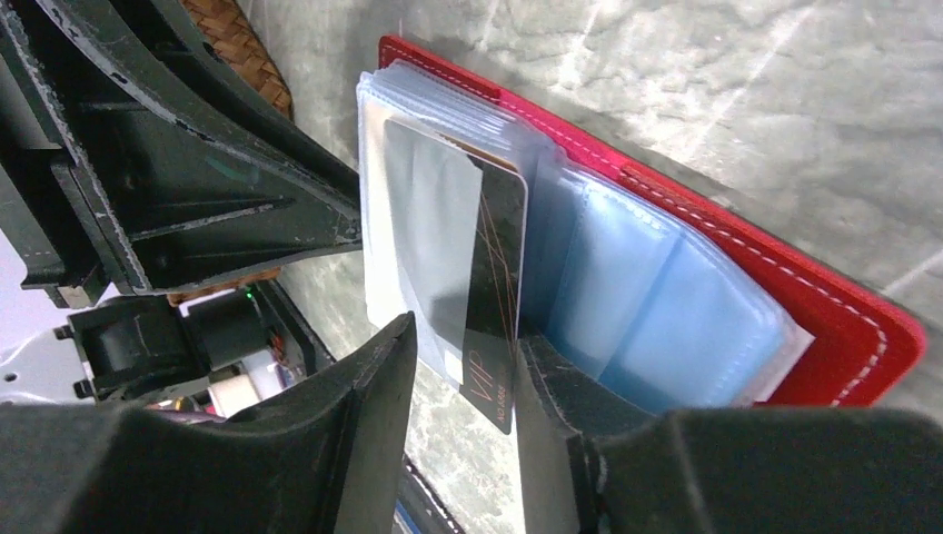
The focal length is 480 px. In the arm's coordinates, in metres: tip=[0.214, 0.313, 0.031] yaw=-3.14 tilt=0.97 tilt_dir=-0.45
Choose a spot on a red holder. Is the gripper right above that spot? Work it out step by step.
Red holder: at (869, 344)
Going straight down, the gripper lands at: (461, 325)
Gap right in the picture ≈ 0.089 m
Gap up in the picture ≈ 0.038 m (measured parallel to the ground, though from here the point appears below the landing spot)
Picture right, in the arm's axes = (cos(yaw), sin(yaw)) = (cos(-3.14), sin(-3.14)) = (-1.000, -0.002)
Picture up, in the arm's axes = (-sin(yaw), cos(yaw)) = (0.002, -1.000)
Move = gap right × picture right + gap up × picture up = 0.089 × (-1.000, -0.002) + 0.038 × (0.002, -1.000) = (-0.089, -0.038) m
Goal = tip + move = (0.214, 0.313) + (-0.089, -0.038) = (0.125, 0.275) m
Distance to move = √((-0.089)² + (-0.038)²) = 0.097 m
Lined up (within 0.02 m)? 0.097 ≥ 0.02, so no
